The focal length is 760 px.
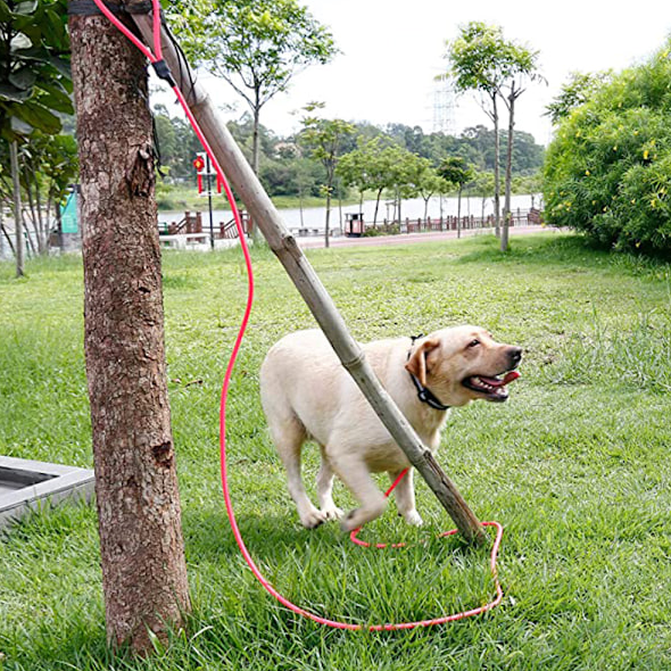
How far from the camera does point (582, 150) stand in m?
13.4

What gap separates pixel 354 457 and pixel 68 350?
495 cm

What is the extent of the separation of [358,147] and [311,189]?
2114 cm

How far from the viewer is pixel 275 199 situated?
61631 mm

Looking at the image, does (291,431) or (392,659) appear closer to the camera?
(392,659)

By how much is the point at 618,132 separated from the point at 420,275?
4.03 metres

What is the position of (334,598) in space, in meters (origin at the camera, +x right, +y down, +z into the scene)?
(0.00, 0.84, 2.45)

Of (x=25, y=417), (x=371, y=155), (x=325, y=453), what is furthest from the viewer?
(x=371, y=155)

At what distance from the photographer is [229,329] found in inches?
341

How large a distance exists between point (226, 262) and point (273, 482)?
1278 centimetres

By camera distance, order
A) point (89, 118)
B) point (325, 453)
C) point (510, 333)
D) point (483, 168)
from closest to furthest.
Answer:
point (89, 118) → point (325, 453) → point (510, 333) → point (483, 168)

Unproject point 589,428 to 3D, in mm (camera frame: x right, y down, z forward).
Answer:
(1577, 575, 4746)

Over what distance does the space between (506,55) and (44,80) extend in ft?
37.5

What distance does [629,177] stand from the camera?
11799mm

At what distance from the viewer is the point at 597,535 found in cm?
322

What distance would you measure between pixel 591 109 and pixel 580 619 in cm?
1321

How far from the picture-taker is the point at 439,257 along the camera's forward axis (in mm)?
16117

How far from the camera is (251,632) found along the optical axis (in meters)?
2.33

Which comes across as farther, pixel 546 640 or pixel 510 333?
pixel 510 333

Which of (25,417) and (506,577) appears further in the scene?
(25,417)

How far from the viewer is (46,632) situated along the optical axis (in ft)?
7.98

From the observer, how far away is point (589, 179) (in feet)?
42.8

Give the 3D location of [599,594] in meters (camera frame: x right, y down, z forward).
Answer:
(0.92, 0.91, 2.68)
